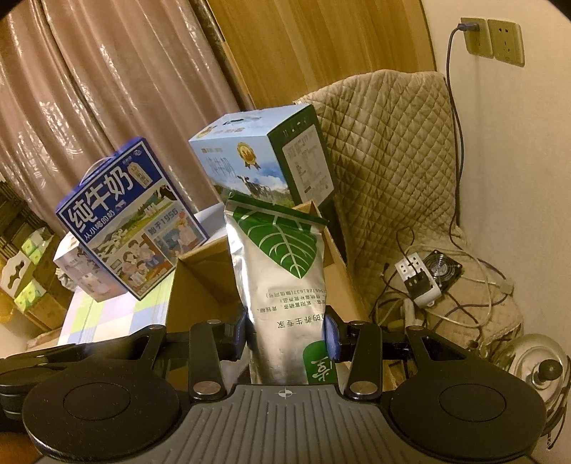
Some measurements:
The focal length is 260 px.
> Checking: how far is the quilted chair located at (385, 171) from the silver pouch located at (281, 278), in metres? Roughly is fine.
Best guess: 0.60 metres.
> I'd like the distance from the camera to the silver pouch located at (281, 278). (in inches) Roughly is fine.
The depth is 5 inches.
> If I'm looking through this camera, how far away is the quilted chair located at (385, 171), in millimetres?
625 millimetres, roughly.
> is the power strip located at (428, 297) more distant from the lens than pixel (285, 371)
yes
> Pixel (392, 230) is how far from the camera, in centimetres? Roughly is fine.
It's roughly 72 centimetres from the lens.
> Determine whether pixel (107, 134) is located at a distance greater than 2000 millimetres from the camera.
no
